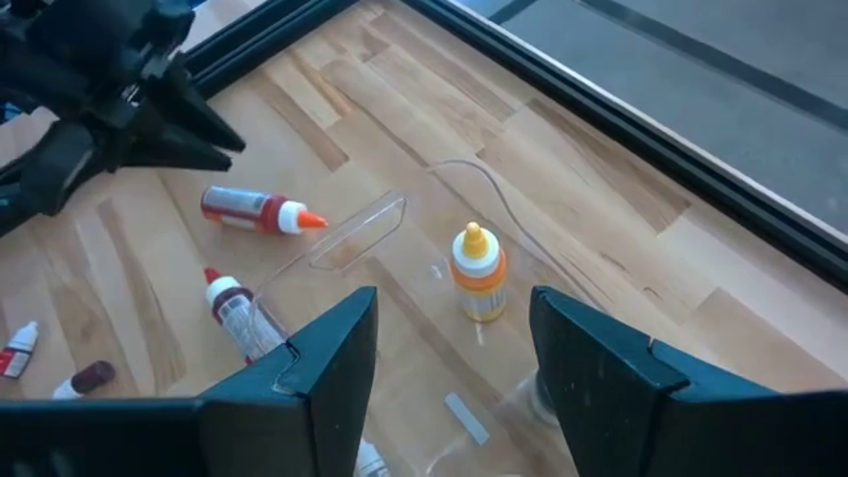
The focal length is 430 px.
(1) Slicing the image top to bottom at a point between the yellow bottle seen at x=478, y=264 and the orange-capped bottle seen at x=263, y=212, would the orange-capped bottle seen at x=263, y=212 be in the left or right half?
A: right
B: left
Solution: B
(2) Horizontally in the camera view, the space between the yellow bottle seen at x=478, y=264 and the orange-capped bottle seen at x=263, y=212 lies on which side of the yellow bottle seen at x=478, y=264, left or right?
A: left
B: right
Solution: A
